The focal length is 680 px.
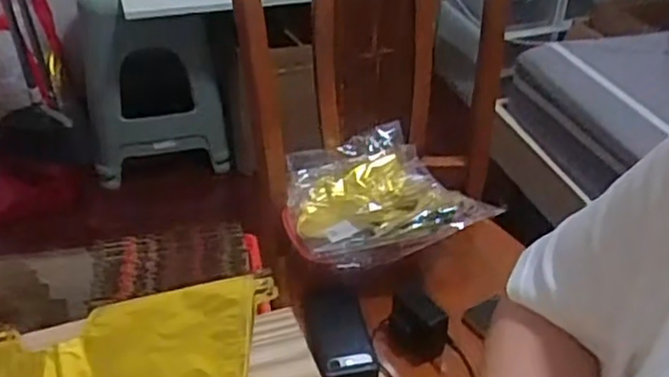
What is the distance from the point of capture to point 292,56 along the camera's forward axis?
2079 mm

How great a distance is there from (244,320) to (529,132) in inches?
62.62

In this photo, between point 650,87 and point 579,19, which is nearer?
point 650,87

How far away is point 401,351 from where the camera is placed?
94.1cm

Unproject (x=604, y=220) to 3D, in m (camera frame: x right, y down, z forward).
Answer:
(0.155, 0.018, 0.392)

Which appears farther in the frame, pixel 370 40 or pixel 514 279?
pixel 370 40

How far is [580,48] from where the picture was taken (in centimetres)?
194.1

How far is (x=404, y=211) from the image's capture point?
1.041m

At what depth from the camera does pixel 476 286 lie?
3.515ft

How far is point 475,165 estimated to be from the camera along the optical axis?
1.242m

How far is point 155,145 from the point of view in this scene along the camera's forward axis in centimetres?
199.9

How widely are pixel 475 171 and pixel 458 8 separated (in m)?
1.348

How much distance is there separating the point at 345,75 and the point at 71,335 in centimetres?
73.0

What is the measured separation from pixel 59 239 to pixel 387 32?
144.5cm

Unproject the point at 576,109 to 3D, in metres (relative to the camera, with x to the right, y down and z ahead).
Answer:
(0.701, -0.228, 1.982)

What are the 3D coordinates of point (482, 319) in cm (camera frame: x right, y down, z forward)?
(21.5, 19.0, 99.1)

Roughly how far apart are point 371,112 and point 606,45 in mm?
1079

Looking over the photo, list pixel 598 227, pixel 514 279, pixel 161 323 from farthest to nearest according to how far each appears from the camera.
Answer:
pixel 161 323, pixel 514 279, pixel 598 227

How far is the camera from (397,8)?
3.707 feet

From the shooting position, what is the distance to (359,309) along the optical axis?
101.0 cm

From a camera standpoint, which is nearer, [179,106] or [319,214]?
[319,214]

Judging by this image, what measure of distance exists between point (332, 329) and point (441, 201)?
0.839 ft

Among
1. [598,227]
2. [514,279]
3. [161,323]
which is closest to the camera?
[598,227]
